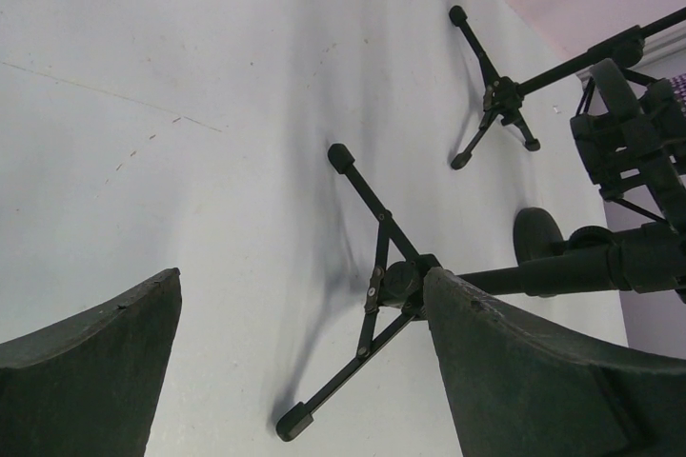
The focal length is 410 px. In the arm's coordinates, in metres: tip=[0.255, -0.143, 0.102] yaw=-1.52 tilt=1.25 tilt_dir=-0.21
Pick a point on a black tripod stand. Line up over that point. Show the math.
Black tripod stand: at (619, 48)
Where the gripper would land: (195, 304)
Offset right in the image ≈ 0.317 m
Offset up in the image ≈ 0.234 m
Image right, in the arm's axes = (cos(yaw), sin(yaw)) = (cos(-1.52), sin(-1.52)) = (0.051, -0.999)
Image up, in the arm's axes = (-sin(yaw), cos(yaw)) = (0.999, 0.051)
Move = offset right · image right + offset up · image up = 0.317 · (0.051, -0.999) + 0.234 · (0.999, 0.051) = (0.250, -0.305) m
Goal = tip + move = (0.255, -0.143) + (0.250, -0.305) = (0.505, -0.448) m
Distance to move = √(0.250² + (-0.305)²) = 0.394 m
Lined up before the move (within 0.02 m)? 0.394 ≥ 0.02, so no
